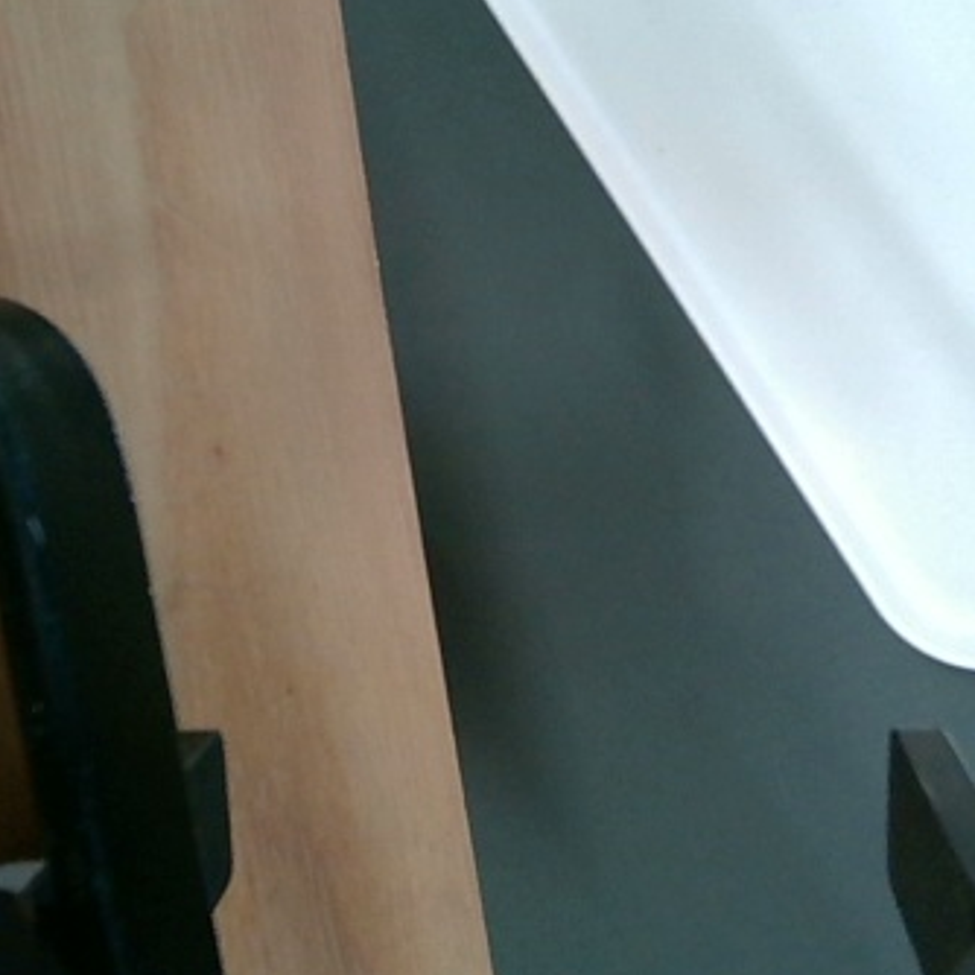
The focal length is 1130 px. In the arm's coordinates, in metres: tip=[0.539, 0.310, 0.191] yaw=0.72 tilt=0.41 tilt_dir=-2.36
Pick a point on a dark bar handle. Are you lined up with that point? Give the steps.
Dark bar handle: pixel (65, 626)
Spot straight below the gripper: (862, 436)
Offset right in the picture ≈ -0.021 m
Offset up in the picture ≈ 0.035 m (as if seen from straight overhead; perspective puts the point's pixel below the landing spot)
Picture right, in the arm's axes = (cos(yaw), sin(yaw)) = (cos(0.72), sin(0.72)) = (0.752, 0.659)
Picture up, in the arm's axes = (-sin(yaw), cos(yaw)) = (-0.659, 0.752)
Move = offset right × picture right + offset up × picture up = -0.021 × (0.752, 0.659) + 0.035 × (-0.659, 0.752) = (-0.039, 0.012) m
New position = tip + move = (0.539, 0.310) + (-0.039, 0.012) = (0.500, 0.322) m
Distance to move = √((-0.039)² + 0.012²) = 0.041 m
Lined up (within 0.02 m)? 0.041 ≥ 0.02, so no
